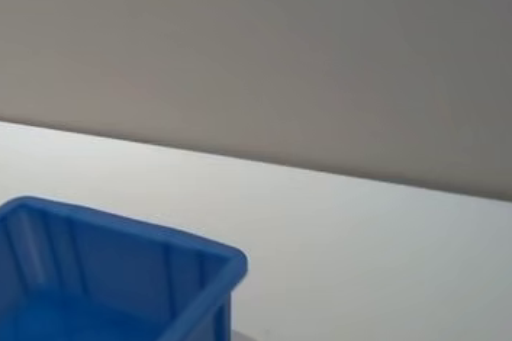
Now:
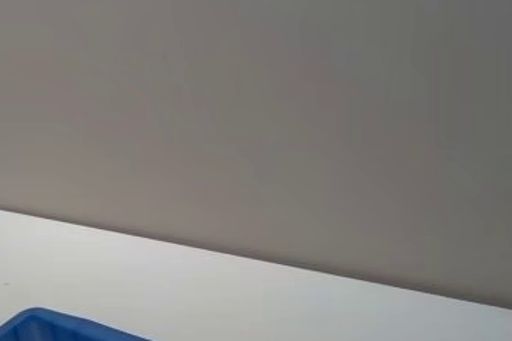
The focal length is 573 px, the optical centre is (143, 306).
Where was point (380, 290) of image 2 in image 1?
[379, 188]
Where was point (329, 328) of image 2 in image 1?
[329, 224]
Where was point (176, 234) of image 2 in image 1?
[164, 137]
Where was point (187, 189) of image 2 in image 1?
[177, 86]
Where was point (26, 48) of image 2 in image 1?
out of view
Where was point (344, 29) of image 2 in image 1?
out of view
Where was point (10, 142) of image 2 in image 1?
out of view
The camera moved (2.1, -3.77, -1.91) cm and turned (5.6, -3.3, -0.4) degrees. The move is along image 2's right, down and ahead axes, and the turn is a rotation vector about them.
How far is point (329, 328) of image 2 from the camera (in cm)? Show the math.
Same point in image 1: (329, 224)
Lens distortion: small
With the camera's turn undone = (329, 224) rotated by (-5.6, 3.3, 0.4) degrees = (365, 281)
Disparity in y = 281 − 328 = -47 px
Pixels from centre = 281 − 306 = -25 px
Depth = (focal length × move down − pixels from centre × move ahead) ÷ disparity = (573 × (-3.77) − (-25) × (-1.91)) ÷ (-47) = (-2160.21 − 47.75) ÷ (-47) = -2207.96 ÷ (-47) = 47.0 cm
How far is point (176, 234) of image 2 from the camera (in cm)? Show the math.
Same point in image 1: (164, 137)
Lens distortion: small
With the camera's turn undone = (164, 137) rotated by (-5.6, 3.3, 0.4) degrees = (197, 196)
Disparity in y = 196 − 234 = -38 px
Pixels from centre = 196 − 306 = -110 px
Depth = (focal length × move down − pixels from centre × move ahead) ÷ disparity = (573 × (-3.77) − (-110) × (-1.91)) ÷ (-38) = (-2160.21 − 210.1) ÷ (-38) = -2370.31 ÷ (-38) = 62.4 cm
